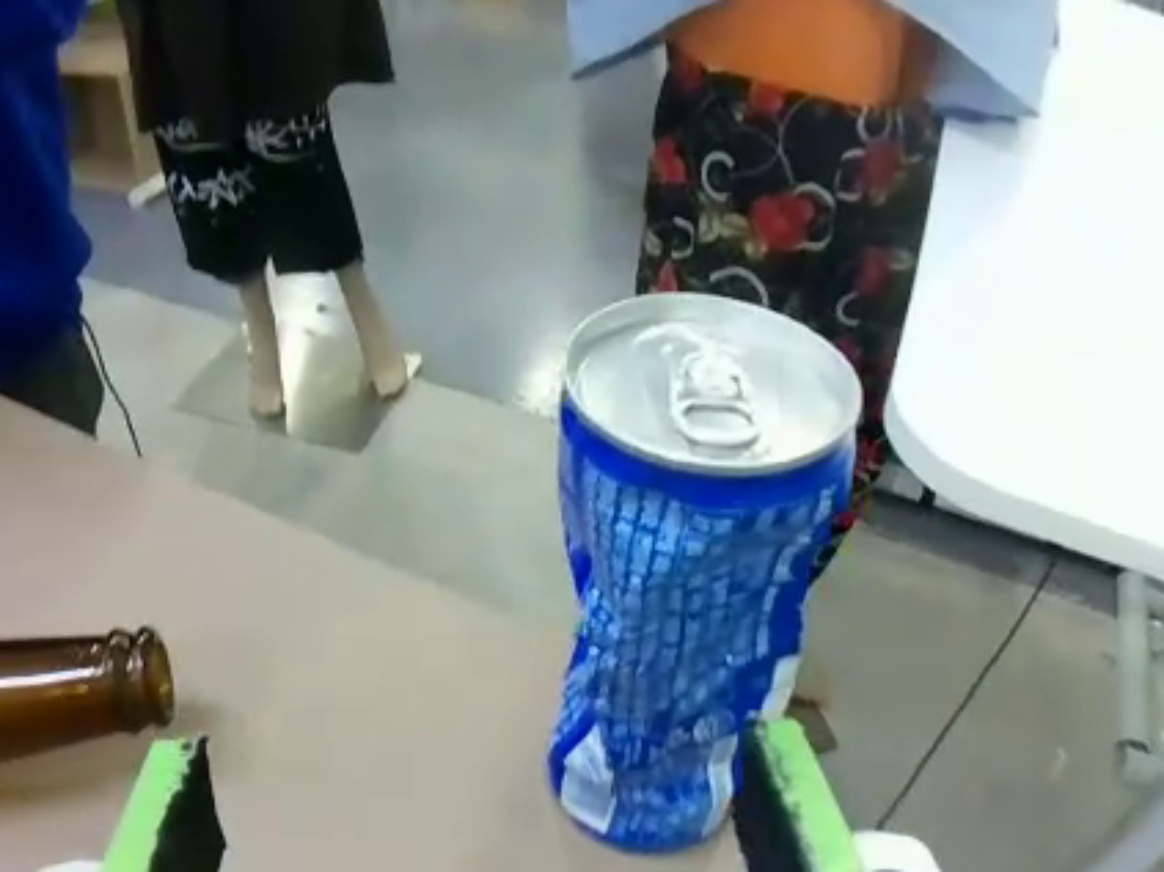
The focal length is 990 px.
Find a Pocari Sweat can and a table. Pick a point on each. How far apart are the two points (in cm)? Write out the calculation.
Pocari Sweat can: at (692, 570), depth ≈ 16.3 cm
Table: at (348, 691), depth ≈ 27.0 cm
Offset in the image plane ≈ 8.3 cm
Depth offset = 27.0 - 16.3 = 10.7 cm
Straight-line distance = sqrt(offset in the image plane^2 + depth offset^2) = sqrt(8.3^2 + 10.7^2) = 13.5 cm
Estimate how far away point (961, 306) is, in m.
0.407
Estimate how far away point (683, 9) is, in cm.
59.9
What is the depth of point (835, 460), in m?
0.157
